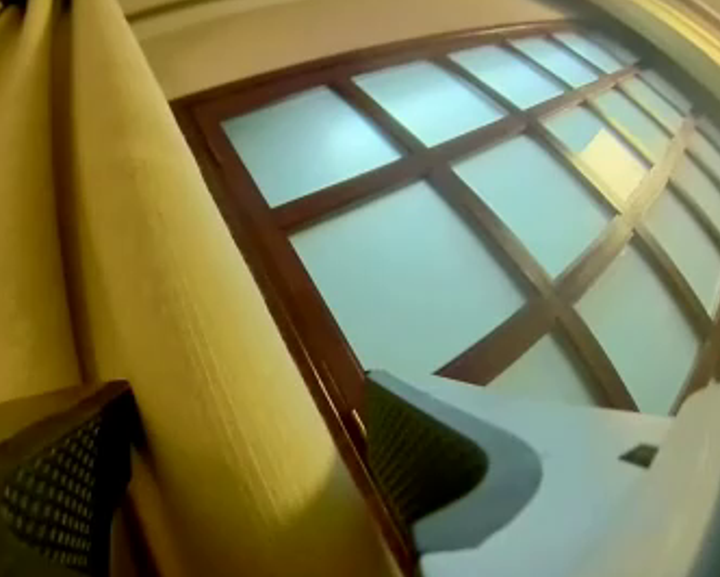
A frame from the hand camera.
pixel <380, 48> depth estimate: 64.5 cm
pixel <252, 96> distance from viewpoint: 49.2 cm
closest between pixel <326, 77> and pixel <423, 291>: pixel <423, 291>
viewer distance to pixel <163, 9>: 54.9 cm
pixel <332, 261> distance to camera: 39.3 cm
pixel <423, 291> to pixel <326, 77> dist: 45.5 cm
